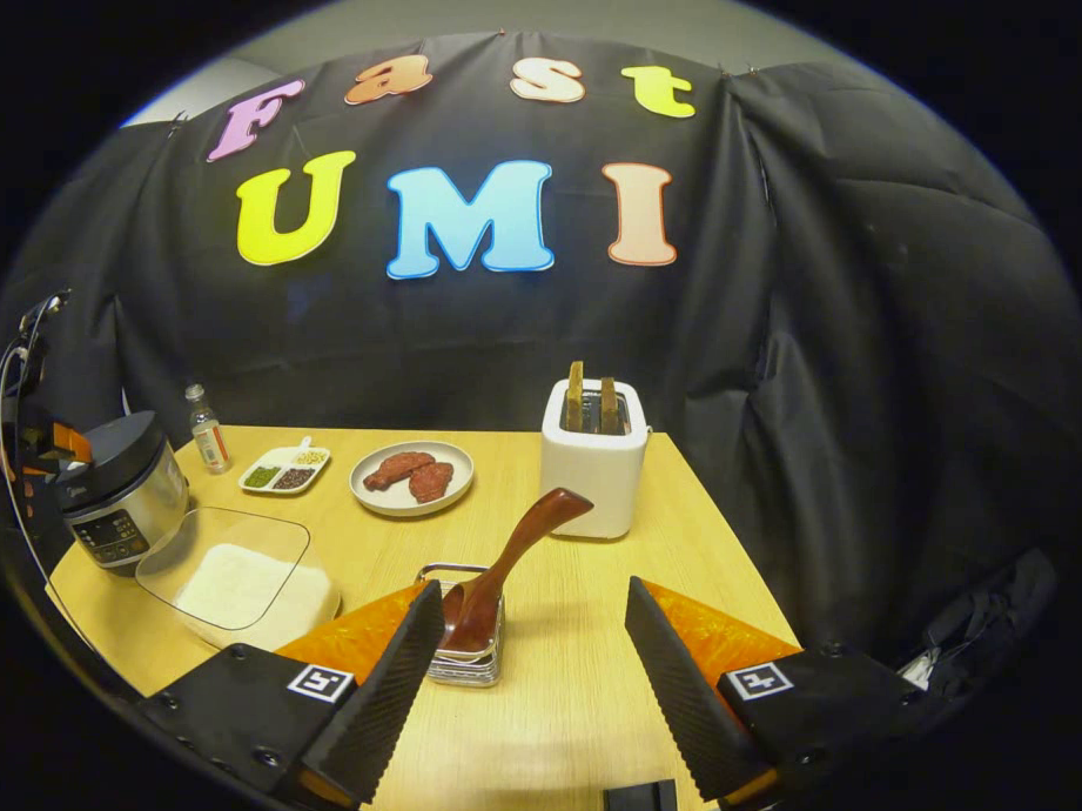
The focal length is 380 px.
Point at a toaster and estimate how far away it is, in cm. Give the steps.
Position in the image: (593, 464)
Endpoints: (541, 444), (642, 464)
Size in the image = √((642 - 541)² + (464 - 444)²) = 103 px
Actual size ≈ 11.9 cm
Distance = focal length · actual size / size in the image = 380 · 11.9 / 103 = 43.9 cm
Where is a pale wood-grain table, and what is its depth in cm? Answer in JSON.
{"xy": [591, 705], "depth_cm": 24.0}
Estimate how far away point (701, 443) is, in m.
0.896
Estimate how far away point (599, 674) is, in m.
0.274
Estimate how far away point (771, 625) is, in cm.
29.2
